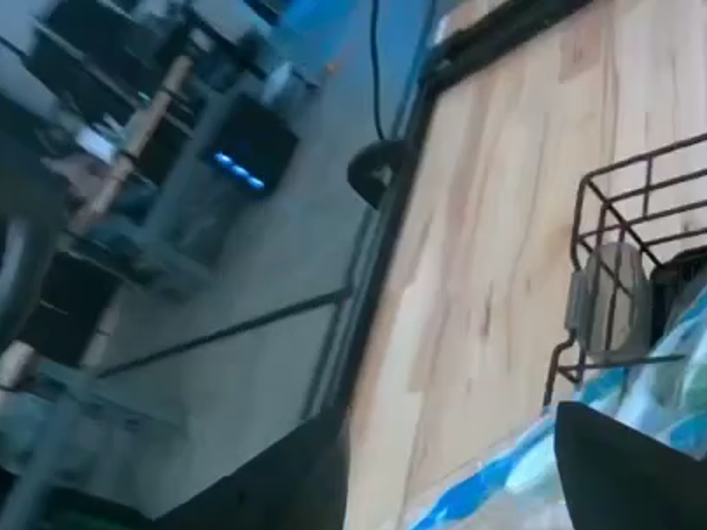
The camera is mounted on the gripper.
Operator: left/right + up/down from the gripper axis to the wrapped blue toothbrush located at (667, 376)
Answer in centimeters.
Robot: right 9 / down 4
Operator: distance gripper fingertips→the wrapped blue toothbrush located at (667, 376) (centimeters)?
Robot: 14
